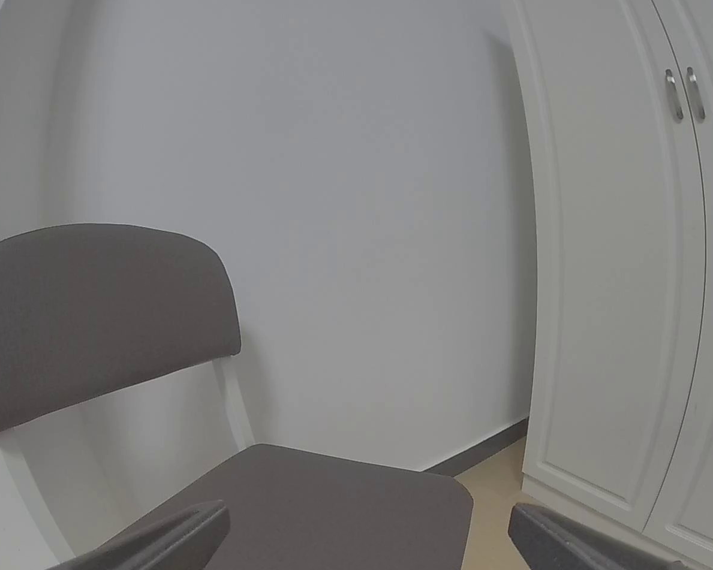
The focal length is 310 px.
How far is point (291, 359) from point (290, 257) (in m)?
0.22

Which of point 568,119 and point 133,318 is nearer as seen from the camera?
point 133,318

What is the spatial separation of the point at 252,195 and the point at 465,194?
1.975ft

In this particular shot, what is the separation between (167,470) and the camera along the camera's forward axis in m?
0.51

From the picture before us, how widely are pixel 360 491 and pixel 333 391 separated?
15.12 inches

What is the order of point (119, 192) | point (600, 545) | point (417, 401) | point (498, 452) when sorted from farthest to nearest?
point (498, 452) > point (417, 401) > point (119, 192) > point (600, 545)

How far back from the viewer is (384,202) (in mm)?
770

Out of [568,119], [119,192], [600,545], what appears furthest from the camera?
[568,119]

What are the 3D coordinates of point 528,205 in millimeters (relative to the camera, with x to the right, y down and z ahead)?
(620, -314, 1051)

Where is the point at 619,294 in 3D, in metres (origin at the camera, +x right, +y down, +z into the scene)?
(0.565, -0.008, 0.544)

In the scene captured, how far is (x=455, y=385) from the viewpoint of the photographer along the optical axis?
34.82 inches

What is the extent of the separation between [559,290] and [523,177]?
555 millimetres

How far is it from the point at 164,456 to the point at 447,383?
0.77 metres

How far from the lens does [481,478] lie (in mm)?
866

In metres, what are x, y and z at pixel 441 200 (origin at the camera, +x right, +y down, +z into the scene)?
(0.234, -0.242, 0.856)

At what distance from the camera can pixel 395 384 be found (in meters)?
0.78

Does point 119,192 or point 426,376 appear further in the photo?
point 426,376

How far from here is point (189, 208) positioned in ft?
1.88

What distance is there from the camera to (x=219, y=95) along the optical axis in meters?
0.59

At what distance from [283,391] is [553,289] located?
698mm

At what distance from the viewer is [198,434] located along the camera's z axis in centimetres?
54.8

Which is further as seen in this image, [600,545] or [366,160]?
[366,160]

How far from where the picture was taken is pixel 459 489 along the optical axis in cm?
30.7
